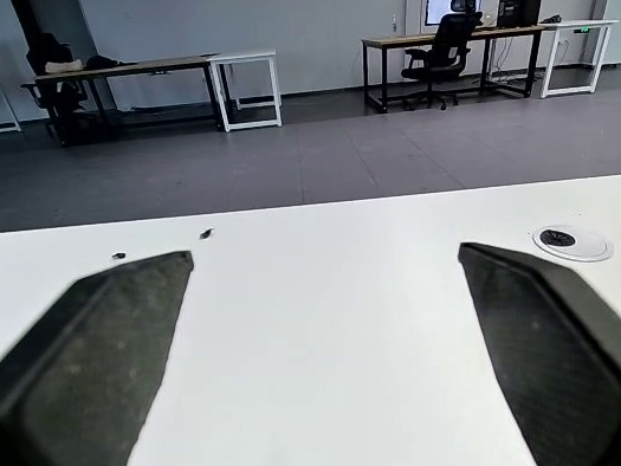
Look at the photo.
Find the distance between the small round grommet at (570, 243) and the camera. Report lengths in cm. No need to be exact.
35 centimeters.

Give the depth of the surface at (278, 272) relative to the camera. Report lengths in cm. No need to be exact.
35 centimeters.

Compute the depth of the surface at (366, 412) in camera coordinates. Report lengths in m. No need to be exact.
0.22 meters.

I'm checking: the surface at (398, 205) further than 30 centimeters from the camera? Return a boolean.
True

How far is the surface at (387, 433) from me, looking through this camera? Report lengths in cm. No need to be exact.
20 centimeters.

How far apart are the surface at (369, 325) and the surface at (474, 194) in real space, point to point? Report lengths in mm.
263 millimeters.

